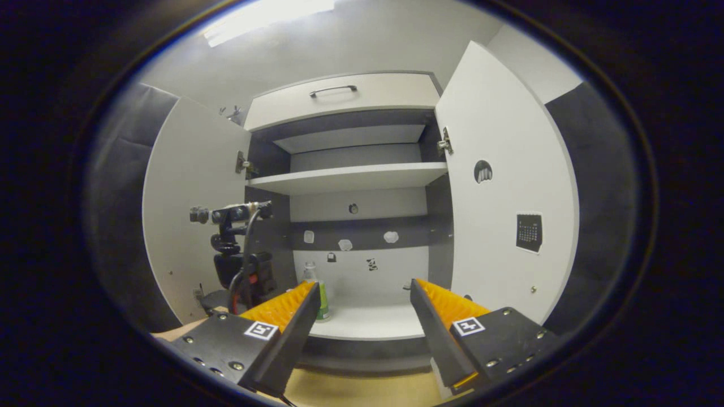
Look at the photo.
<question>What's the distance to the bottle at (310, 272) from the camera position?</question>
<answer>0.449 meters</answer>
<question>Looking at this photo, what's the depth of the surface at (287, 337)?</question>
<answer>0.064 meters</answer>
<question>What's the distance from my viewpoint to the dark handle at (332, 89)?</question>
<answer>0.360 meters</answer>
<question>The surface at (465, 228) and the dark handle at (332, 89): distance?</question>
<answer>0.462 meters</answer>
